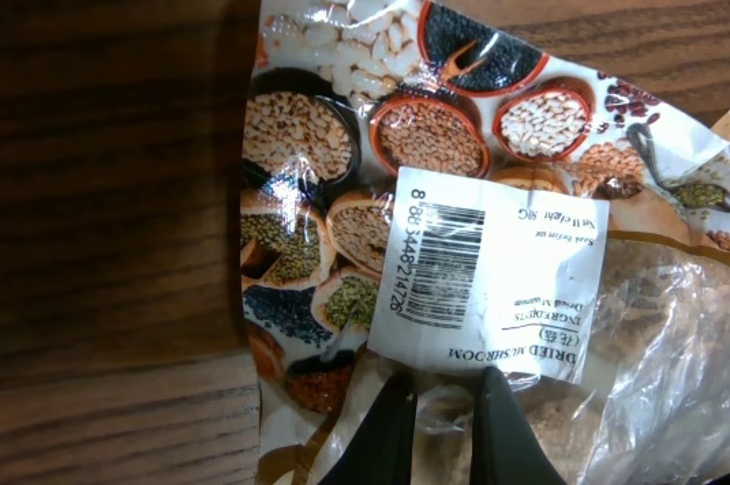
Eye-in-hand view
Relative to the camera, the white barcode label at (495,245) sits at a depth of 0.086 meters.
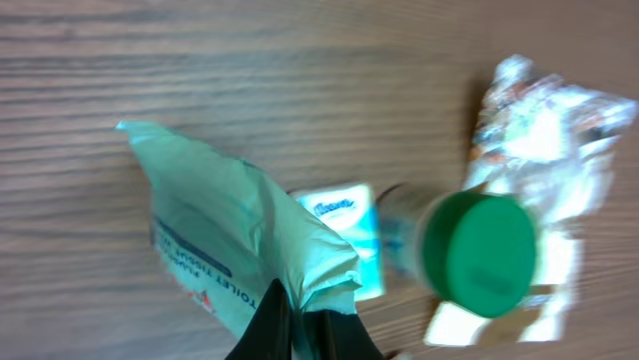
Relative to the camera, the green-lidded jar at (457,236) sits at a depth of 0.160 meters.
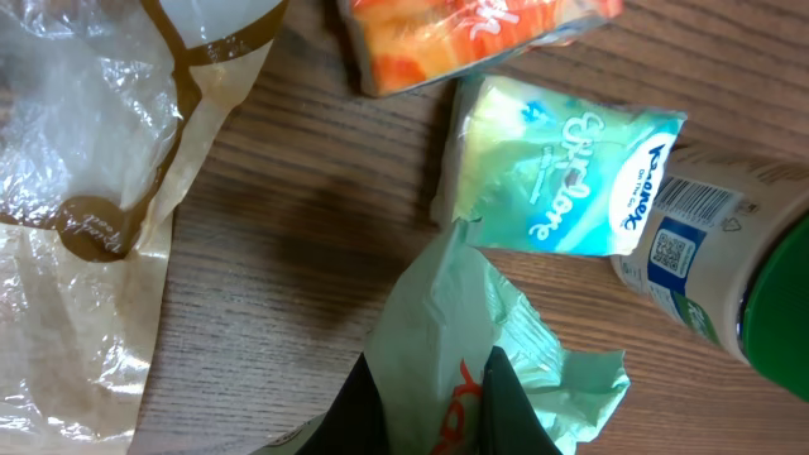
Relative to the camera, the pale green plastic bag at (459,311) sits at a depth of 0.081 meters.
